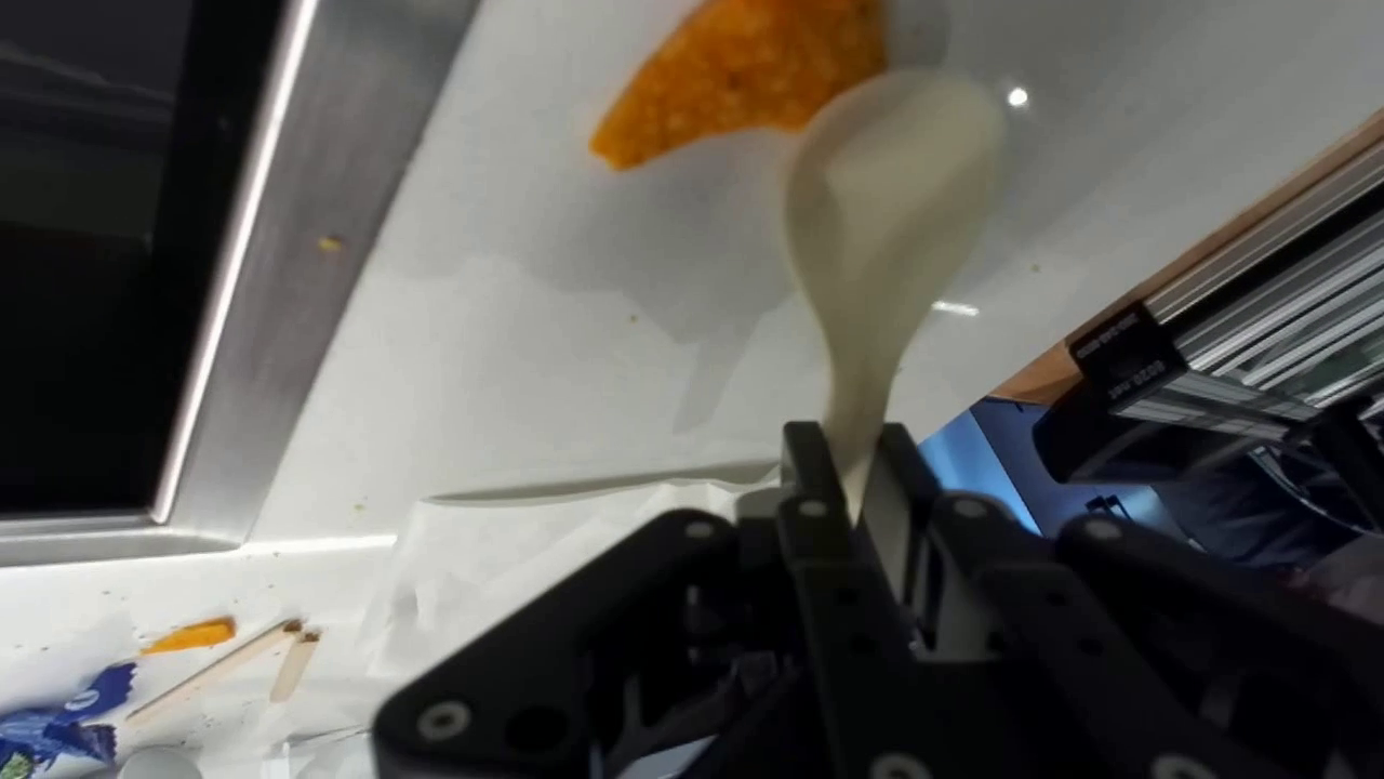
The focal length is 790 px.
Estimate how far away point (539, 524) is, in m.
0.222
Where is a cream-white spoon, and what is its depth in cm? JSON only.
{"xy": [892, 184], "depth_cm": 13.8}
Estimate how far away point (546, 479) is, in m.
0.206
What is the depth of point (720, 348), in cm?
17.9
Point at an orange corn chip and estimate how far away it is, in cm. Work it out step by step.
Location: (746, 76)
Edges: (619, 95), (885, 35)
Size in pixels = sqrt((885 - 619)^2 + (95 - 35)^2) = 273 px
True size ≈ 4.1 cm
Depth = focal length * true size / size in pixels = 790 * 4.1 / 273 = 11.9 cm
